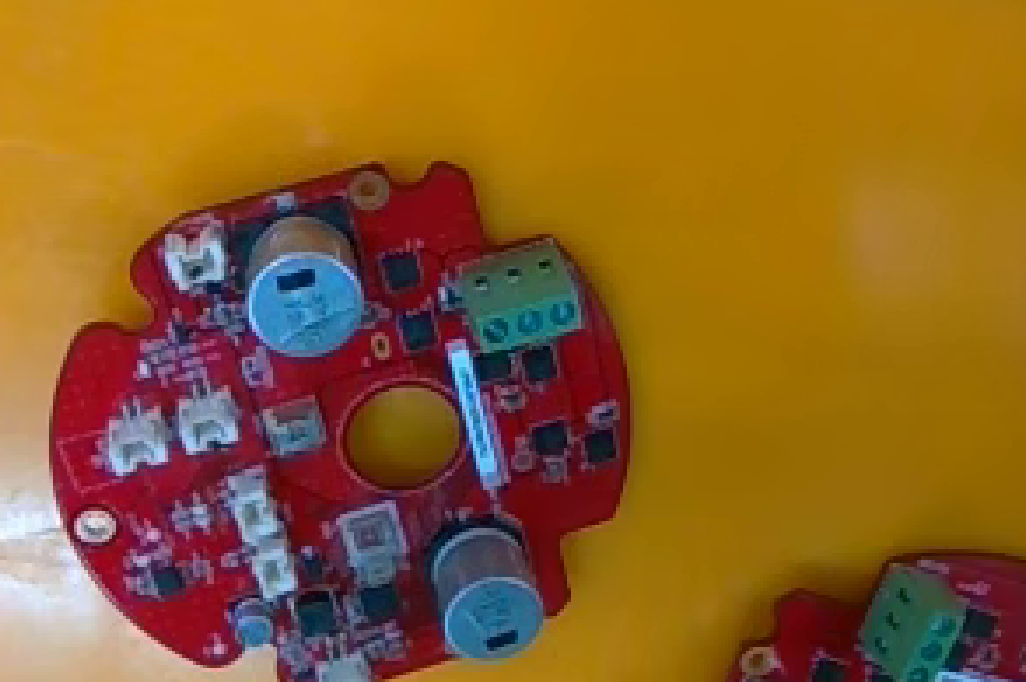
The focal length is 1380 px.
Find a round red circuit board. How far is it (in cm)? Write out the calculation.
Position in the image: (208, 487)
Edge pixels: (72, 533), (611, 334)
Size in pixels = √((611 − 72)² + (533 − 334)²) = 575 px
Physical size ≈ 9.0 cm
Distance from the camera = focal length × physical size ÷ size in pixels = 1380 × 9.0 ÷ 575 = 21.6 cm
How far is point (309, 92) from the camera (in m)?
0.204
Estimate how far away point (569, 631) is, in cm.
24.6
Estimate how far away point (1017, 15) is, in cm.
20.4
